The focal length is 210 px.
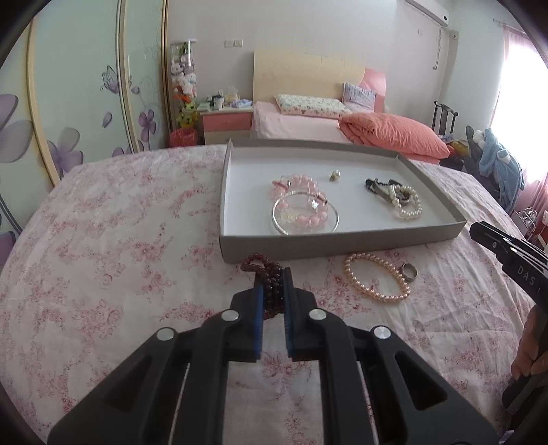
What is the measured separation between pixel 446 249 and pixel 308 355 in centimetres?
26.5

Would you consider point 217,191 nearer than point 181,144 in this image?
Yes

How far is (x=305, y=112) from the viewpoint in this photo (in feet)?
5.140

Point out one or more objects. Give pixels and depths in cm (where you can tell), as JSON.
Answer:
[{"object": "ring", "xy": [409, 273]}, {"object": "dark red beads", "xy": [272, 284], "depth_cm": 11.4}, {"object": "bedsheet", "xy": [120, 246], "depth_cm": 18.2}, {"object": "clear shiny bangle", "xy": [281, 223]}, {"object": "tray", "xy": [343, 240], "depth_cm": 17.8}, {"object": "pearl strand", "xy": [373, 277]}]

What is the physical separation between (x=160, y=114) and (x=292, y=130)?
129.7 cm

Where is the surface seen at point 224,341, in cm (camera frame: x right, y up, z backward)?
(-1.7, -4.2, -6.5)

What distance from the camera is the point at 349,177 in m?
0.311

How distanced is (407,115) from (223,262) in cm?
306.0

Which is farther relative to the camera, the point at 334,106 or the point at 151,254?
the point at 334,106

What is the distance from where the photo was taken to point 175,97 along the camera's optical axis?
1574 mm

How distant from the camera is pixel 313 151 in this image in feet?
1.101

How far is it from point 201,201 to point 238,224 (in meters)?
0.063

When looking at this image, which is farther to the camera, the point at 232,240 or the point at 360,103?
the point at 360,103

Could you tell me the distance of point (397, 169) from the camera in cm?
35.3

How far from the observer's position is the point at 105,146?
34.08 inches

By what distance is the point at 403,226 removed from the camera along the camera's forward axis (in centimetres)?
23.6

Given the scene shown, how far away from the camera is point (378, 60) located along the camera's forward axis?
1.629 meters

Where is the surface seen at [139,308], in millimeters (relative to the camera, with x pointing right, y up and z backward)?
(-112, -71, -139)
